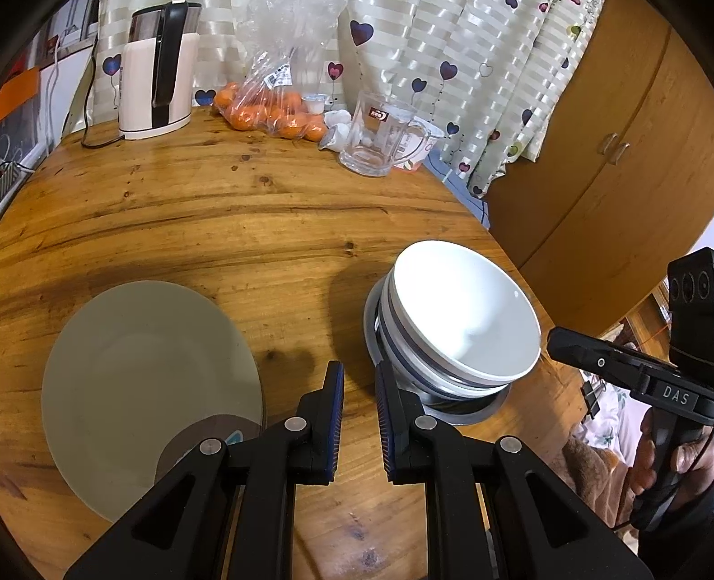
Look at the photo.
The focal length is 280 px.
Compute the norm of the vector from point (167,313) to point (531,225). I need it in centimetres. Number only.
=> 108.5
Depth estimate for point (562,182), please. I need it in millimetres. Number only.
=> 719
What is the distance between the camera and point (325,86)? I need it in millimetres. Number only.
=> 544
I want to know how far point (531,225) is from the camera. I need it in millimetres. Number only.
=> 867
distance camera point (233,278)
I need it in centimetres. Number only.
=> 20.8
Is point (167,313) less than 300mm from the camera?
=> yes
